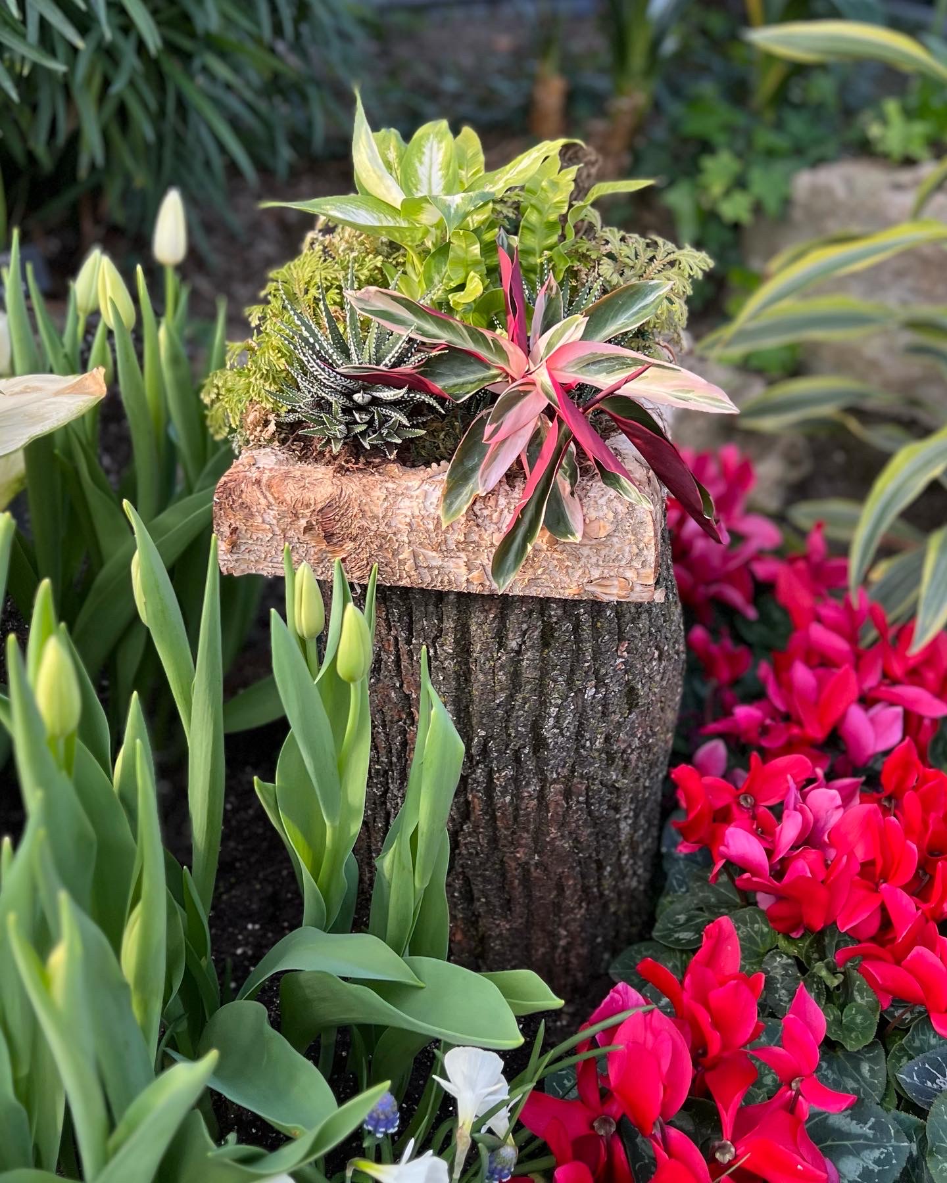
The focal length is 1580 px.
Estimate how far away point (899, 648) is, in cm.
121.1
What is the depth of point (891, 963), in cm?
94.7
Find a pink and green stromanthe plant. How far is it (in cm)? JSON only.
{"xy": [552, 403], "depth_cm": 87.3}
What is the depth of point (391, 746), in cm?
101.4
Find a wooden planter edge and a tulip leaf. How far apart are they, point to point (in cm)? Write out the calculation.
Wooden planter edge: pixel (417, 532), depth: about 91.4 cm
Tulip leaf: pixel (208, 741), depth: about 85.4 cm
Offset across the image: about 16.0 cm
Depth offset = 91.4 - 85.4 = 6.0 cm
Straight-line distance = sqrt(offset across the image^2 + depth offset^2) = sqrt(16.0^2 + 6.0^2) = 17.1 cm
